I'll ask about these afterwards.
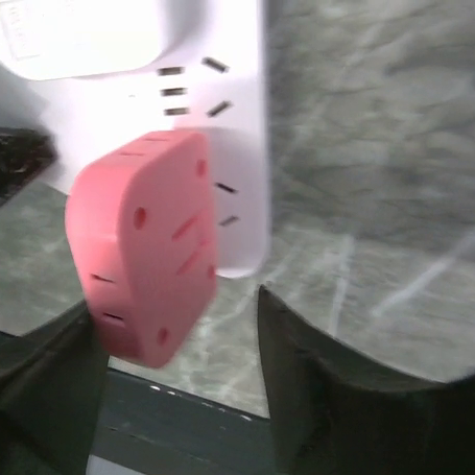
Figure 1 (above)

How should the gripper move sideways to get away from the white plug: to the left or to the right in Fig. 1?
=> right
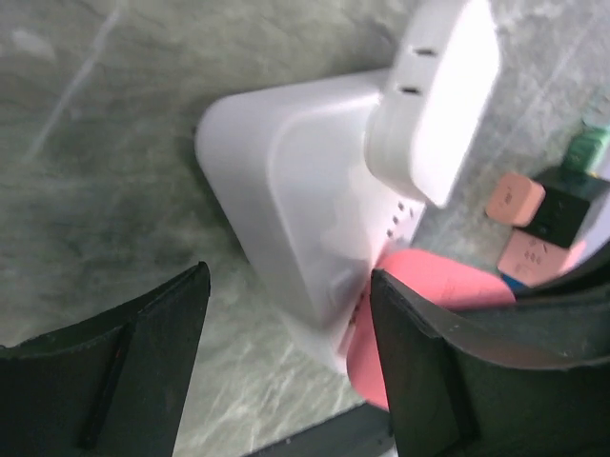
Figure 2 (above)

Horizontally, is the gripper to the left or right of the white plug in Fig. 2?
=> left
